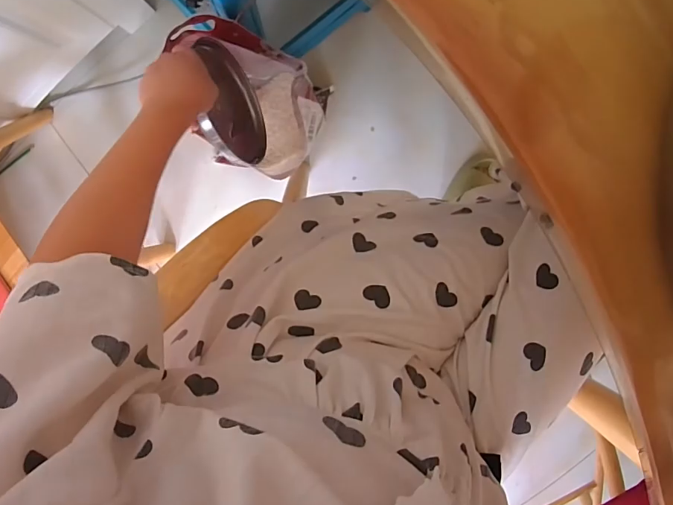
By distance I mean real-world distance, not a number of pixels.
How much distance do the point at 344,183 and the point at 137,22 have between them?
1.876 ft

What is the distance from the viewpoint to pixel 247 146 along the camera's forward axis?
561 millimetres

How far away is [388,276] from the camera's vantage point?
15.97 inches

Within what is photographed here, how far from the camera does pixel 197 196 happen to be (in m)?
0.921

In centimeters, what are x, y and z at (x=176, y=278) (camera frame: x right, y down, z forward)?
(-19.6, 3.2, 53.8)

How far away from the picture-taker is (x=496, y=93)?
202 millimetres

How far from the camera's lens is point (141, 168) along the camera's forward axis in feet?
1.069

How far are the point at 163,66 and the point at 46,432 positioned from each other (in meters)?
0.359

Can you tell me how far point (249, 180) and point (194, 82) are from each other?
541 mm

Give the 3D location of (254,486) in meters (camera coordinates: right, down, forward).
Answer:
(-0.029, 0.096, 0.168)

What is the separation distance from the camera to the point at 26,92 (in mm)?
728

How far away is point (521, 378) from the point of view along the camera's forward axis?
0.375m

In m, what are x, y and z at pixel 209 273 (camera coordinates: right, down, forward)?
(-0.156, 0.026, 0.550)

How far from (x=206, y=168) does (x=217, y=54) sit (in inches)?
16.02

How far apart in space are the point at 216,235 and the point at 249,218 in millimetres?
47

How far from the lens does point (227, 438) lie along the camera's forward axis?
19.2cm

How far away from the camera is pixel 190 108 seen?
1.254ft
